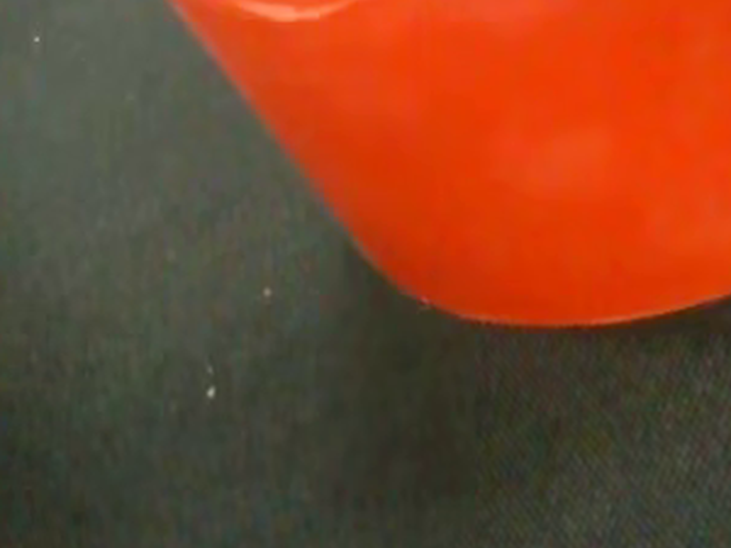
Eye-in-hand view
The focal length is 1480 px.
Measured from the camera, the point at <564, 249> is 14.6 centimeters away.
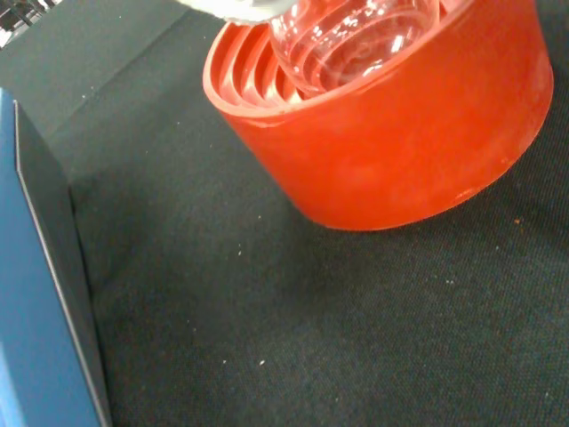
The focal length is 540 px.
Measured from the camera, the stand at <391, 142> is 13.4 centimeters away.
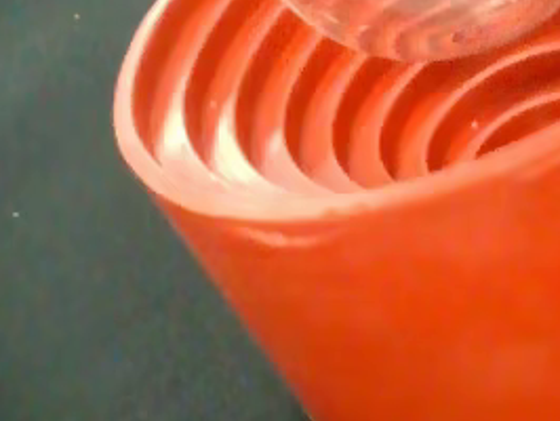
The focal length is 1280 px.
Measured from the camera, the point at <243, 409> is 19.0 centimeters away.
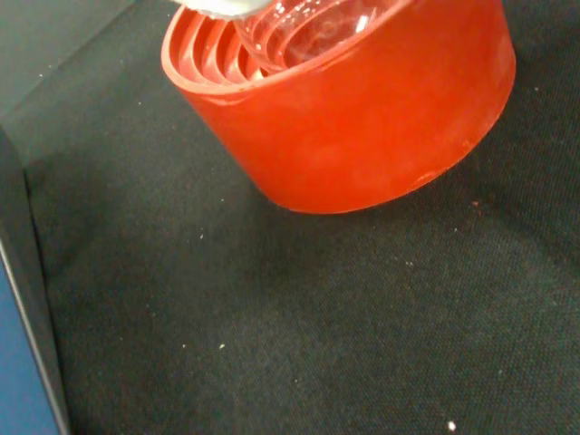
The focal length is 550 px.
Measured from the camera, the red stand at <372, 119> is 13.4 centimeters away.
